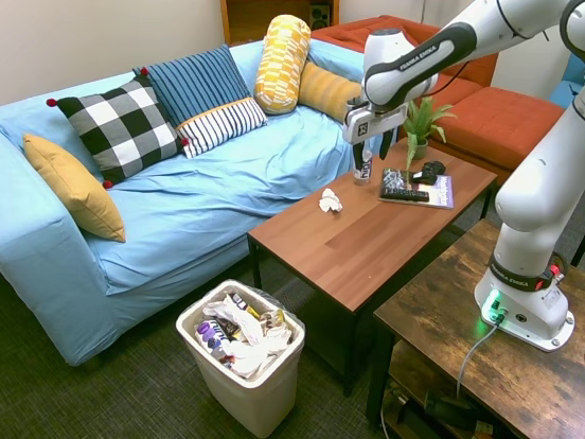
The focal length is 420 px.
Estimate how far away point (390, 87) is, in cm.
83.1
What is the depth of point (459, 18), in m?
0.732
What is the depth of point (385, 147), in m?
1.131
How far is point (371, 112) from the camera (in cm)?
100.9
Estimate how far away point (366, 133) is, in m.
1.031
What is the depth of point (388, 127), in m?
1.081
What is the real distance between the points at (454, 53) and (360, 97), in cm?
30.9
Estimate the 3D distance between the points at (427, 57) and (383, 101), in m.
0.127
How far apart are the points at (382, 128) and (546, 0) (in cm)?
48.8
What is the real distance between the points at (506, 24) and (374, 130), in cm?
41.7
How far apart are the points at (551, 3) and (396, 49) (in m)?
0.330
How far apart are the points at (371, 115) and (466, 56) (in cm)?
31.0
